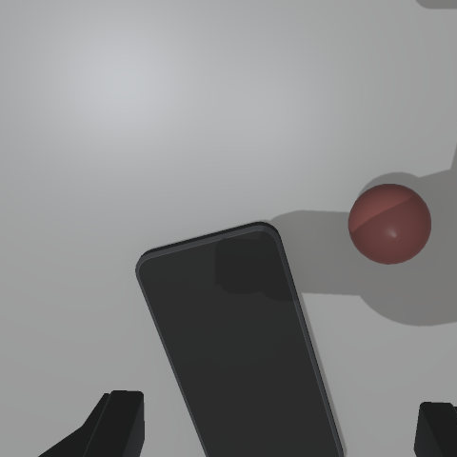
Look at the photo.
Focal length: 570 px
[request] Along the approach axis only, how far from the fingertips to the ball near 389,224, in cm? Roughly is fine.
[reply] Approximately 7 cm.
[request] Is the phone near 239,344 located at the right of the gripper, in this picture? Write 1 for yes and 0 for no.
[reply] 0
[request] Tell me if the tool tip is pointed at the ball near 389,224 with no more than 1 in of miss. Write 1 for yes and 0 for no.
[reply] 0
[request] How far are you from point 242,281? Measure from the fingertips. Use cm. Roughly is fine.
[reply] Approximately 9 cm.
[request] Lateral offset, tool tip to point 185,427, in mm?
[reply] Left 44 mm.
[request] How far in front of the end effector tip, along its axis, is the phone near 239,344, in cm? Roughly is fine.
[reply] Approximately 9 cm.
